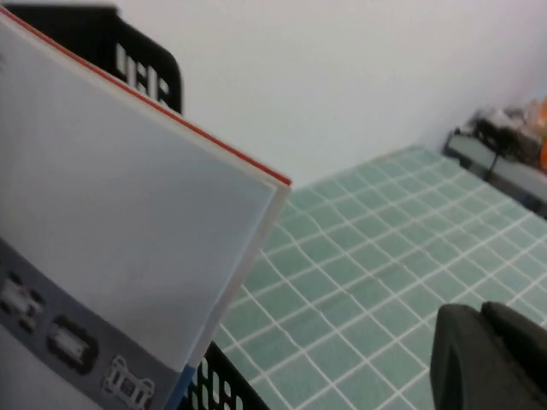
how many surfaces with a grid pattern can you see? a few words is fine just one
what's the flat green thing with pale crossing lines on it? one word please table
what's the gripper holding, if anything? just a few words a whitish book-like thing with a red edge
Tell me how far into the scene the grey-and-white brochure at pixel <129, 222> sits, measured from the camera. I need it in cm. Approximately 24.5 cm.
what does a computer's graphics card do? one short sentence it renders the images that get shown on the screen.
Of the surface at <390, 341> and the surface at <206, 252>, which lies nearer to the camera? That's the surface at <206, 252>.
